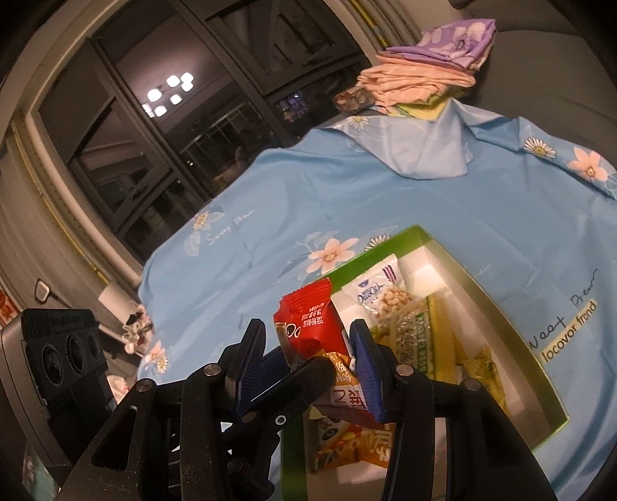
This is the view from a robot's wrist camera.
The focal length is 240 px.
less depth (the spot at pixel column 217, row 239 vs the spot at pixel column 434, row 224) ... spot at pixel column 434, row 224
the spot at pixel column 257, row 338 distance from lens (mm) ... 99
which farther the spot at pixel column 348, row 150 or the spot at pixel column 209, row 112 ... spot at pixel column 209, row 112
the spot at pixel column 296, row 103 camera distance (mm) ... 1057
